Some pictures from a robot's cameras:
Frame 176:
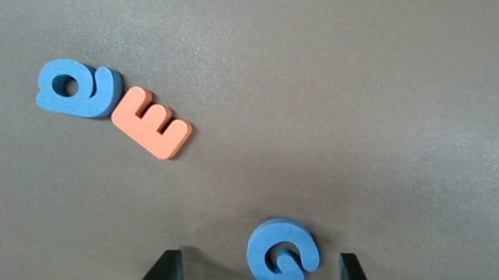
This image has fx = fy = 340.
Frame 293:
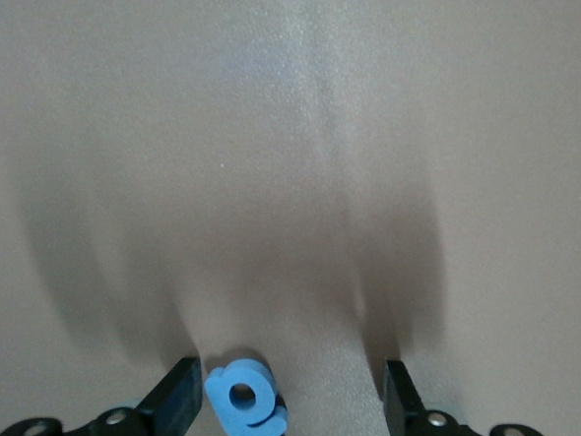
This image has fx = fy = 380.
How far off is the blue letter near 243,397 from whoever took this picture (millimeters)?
150 mm.

